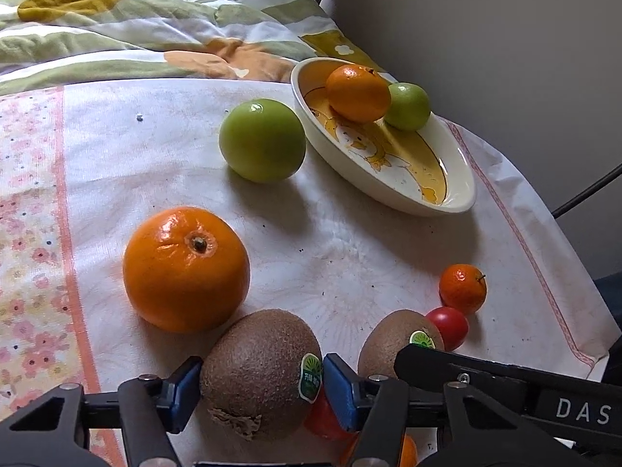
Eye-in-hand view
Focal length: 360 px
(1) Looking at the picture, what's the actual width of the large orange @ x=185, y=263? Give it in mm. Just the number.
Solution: 56
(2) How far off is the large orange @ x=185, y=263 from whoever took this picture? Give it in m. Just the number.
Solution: 0.143
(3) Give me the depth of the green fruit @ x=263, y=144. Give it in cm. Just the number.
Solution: 20.5
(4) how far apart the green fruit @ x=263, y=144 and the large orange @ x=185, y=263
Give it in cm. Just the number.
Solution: 10.3
